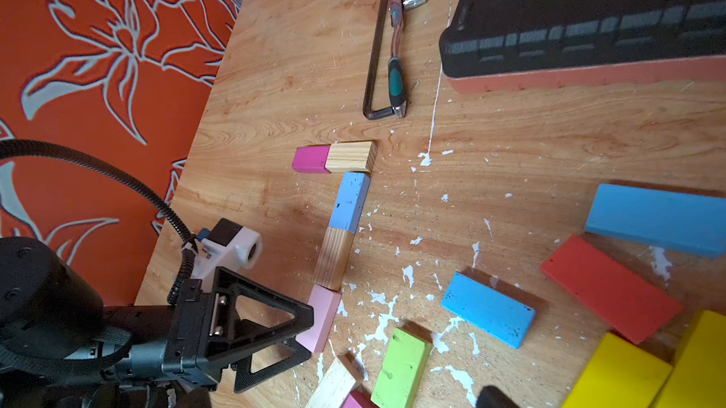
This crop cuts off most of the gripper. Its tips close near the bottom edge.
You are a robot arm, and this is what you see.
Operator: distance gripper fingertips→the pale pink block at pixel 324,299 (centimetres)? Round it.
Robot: About 20 cm from the pale pink block at pixel 324,299.
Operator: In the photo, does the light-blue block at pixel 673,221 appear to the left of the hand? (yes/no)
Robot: no
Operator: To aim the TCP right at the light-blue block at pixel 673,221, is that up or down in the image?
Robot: The answer is up.
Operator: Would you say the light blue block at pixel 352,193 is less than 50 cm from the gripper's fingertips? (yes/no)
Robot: yes
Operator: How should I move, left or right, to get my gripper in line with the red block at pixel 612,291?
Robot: Right.
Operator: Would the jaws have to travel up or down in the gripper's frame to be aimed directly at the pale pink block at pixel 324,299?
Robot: To aim directly at the pale pink block at pixel 324,299, the end effector must shift, in its own frame, down.
